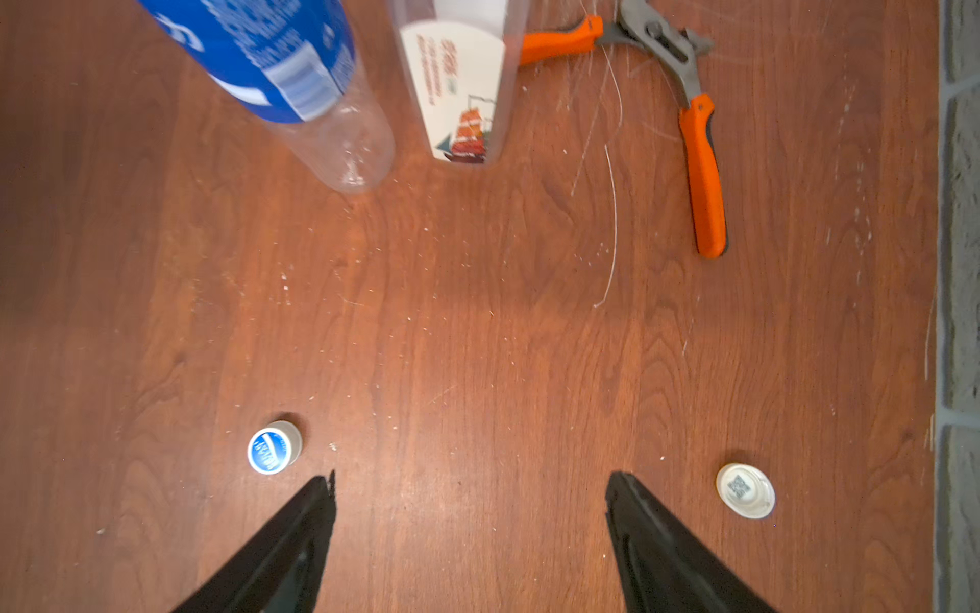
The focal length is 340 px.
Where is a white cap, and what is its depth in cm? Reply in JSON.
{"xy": [746, 492], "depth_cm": 23.6}
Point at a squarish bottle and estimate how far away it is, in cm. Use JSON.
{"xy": [273, 49], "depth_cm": 12.3}
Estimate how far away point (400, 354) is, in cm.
25.3
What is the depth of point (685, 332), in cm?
26.0
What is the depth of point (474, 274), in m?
0.26
